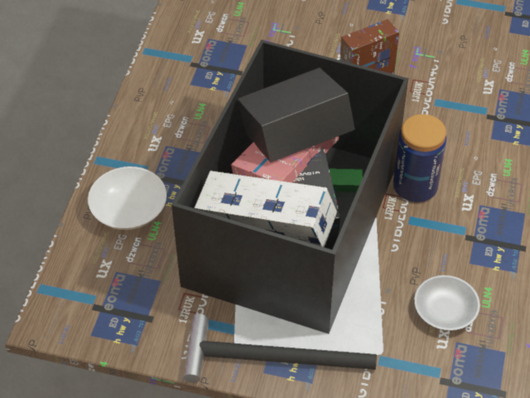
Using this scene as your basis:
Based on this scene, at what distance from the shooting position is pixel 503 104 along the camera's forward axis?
2197mm

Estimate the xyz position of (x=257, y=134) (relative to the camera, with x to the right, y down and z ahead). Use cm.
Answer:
(-1.1, -10.2, 187.4)

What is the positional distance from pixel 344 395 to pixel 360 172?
42.8cm

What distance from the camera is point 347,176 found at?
205.8cm

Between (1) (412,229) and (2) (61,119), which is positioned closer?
(1) (412,229)

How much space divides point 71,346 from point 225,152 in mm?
404

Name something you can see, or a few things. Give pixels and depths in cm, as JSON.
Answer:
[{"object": "bowl", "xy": [127, 197], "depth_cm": 205.8}, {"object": "block", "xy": [346, 179], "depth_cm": 205.4}]

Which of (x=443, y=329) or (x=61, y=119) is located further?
(x=61, y=119)

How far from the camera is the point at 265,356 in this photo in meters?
1.840

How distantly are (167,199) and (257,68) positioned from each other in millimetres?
280

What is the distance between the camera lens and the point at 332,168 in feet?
6.871

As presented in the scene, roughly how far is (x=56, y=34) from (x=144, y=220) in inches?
52.40

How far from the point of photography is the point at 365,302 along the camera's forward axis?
1.922 metres

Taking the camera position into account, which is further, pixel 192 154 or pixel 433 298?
pixel 192 154

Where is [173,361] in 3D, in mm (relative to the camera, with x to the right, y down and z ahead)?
(-145, 256, 1858)

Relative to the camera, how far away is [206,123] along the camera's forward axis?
2171 millimetres

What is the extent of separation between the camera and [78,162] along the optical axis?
9.586ft

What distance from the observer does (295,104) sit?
1.863 m
